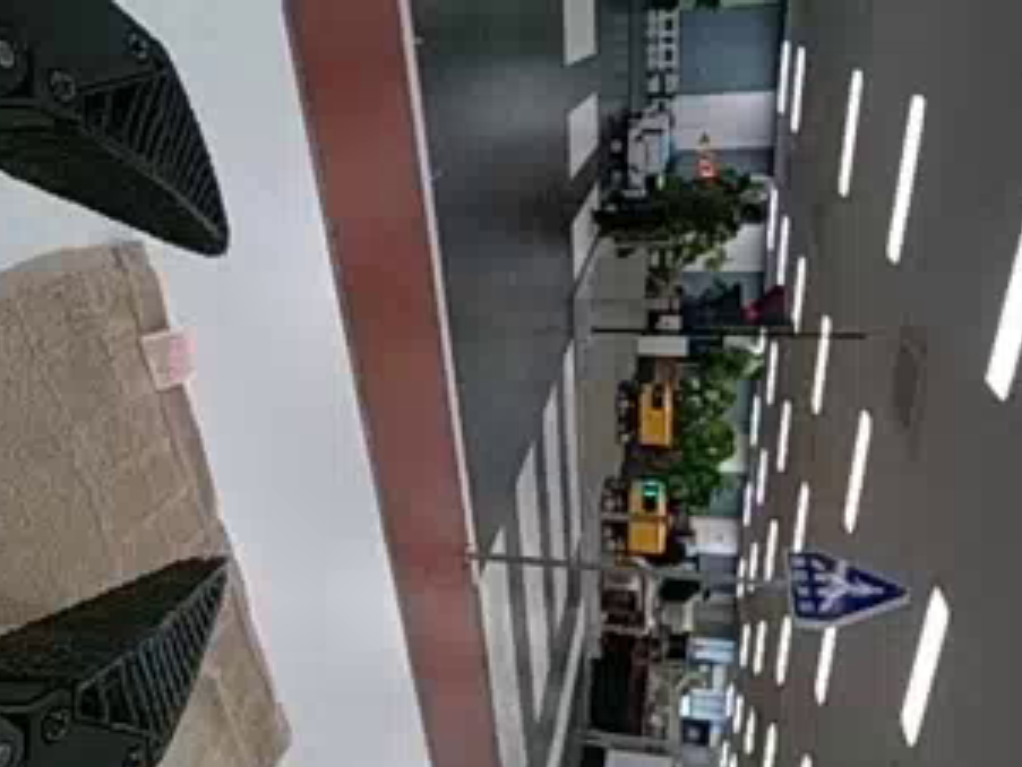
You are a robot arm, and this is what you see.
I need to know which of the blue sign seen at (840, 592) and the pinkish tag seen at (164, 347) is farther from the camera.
The blue sign.
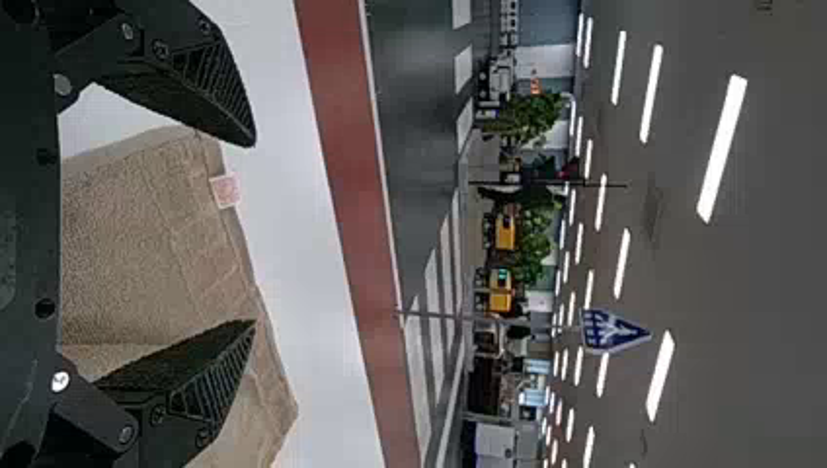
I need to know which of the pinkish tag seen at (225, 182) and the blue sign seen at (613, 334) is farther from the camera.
The blue sign.
